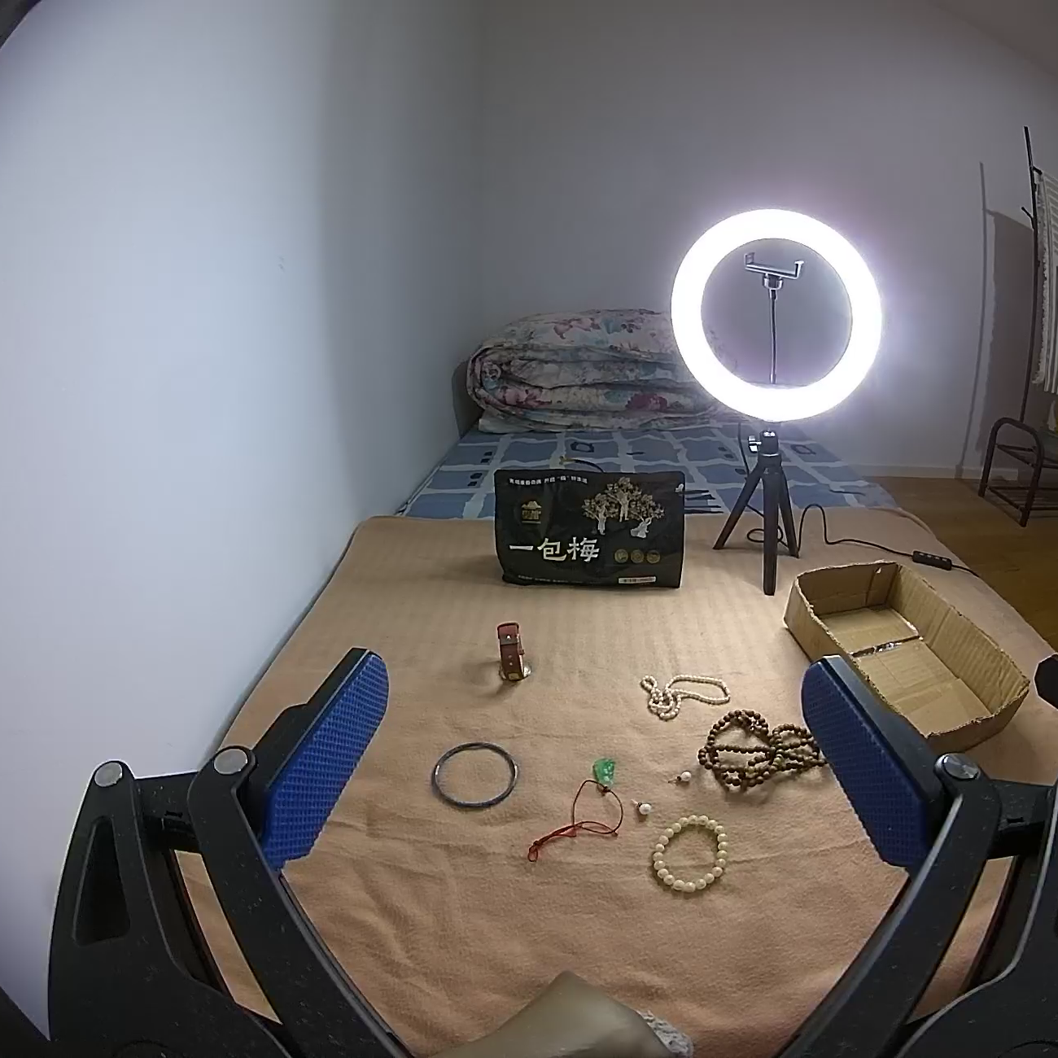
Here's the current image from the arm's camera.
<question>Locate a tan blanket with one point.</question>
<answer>(426, 603)</answer>
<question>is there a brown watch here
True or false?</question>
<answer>true</answer>
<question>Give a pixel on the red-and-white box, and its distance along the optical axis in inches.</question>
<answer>red-and-white box not visible</answer>
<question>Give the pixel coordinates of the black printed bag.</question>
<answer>(588, 542)</answer>
